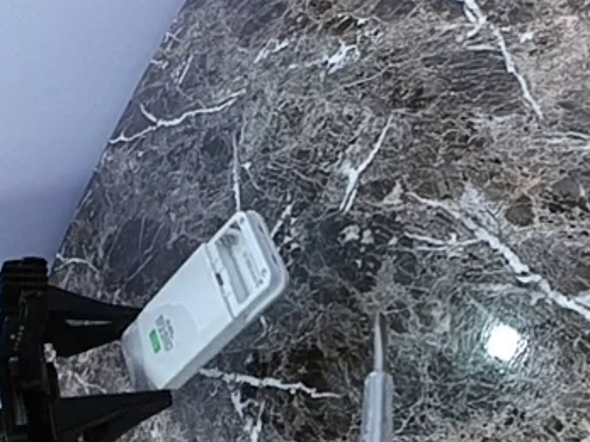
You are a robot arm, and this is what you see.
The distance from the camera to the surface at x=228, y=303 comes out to 315 millimeters.
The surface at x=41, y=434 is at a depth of 302 millimeters.
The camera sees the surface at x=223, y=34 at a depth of 615 millimeters.
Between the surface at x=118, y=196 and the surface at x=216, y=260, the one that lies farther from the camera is the surface at x=118, y=196.
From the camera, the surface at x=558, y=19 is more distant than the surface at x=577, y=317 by 74 millimeters.
